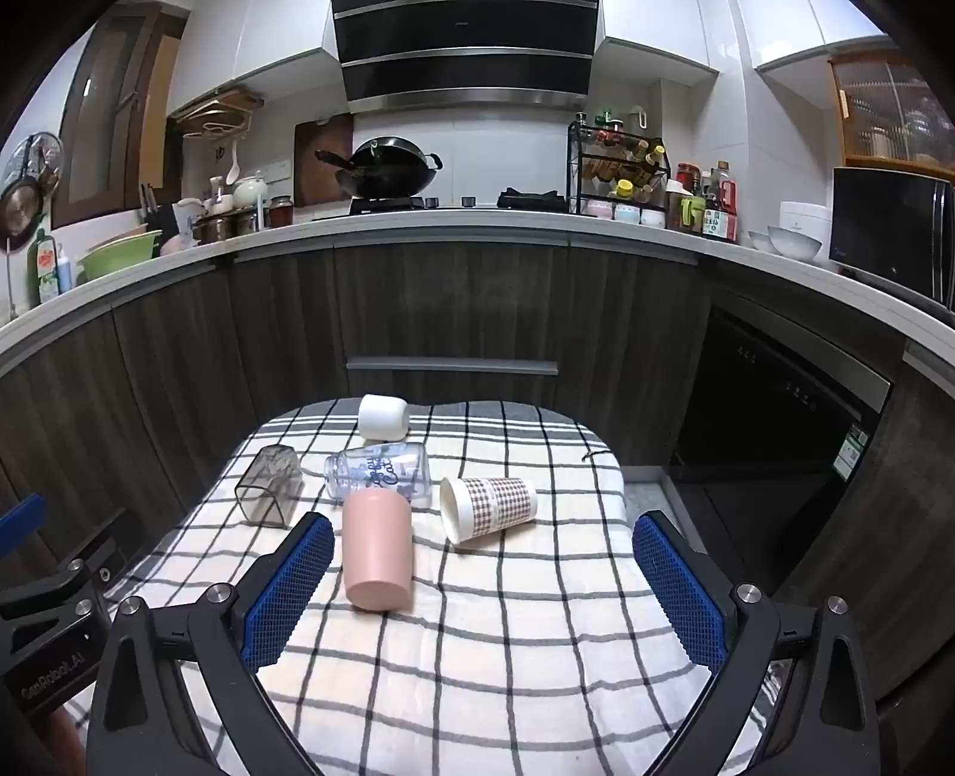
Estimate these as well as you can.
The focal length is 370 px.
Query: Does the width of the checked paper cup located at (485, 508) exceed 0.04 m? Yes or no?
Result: Yes.
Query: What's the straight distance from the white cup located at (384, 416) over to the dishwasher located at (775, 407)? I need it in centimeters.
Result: About 73.1 cm.
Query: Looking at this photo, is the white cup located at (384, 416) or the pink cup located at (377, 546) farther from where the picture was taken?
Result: The white cup.
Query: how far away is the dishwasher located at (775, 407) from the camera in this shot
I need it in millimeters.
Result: About 569 mm.
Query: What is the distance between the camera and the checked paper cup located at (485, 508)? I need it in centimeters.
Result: About 36.6 cm.
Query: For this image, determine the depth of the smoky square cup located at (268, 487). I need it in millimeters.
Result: About 359 mm.
